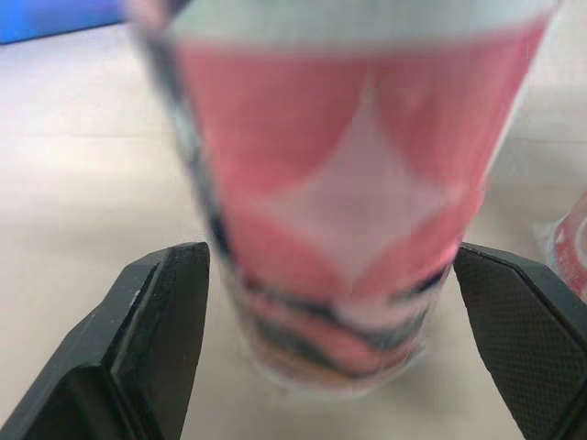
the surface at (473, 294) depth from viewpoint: 8.7 cm
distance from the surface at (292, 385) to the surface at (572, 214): 12.1 cm
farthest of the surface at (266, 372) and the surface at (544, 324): the surface at (266, 372)
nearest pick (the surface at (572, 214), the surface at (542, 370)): the surface at (542, 370)
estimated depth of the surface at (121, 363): 5.6 cm
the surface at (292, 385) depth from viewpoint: 8.3 cm
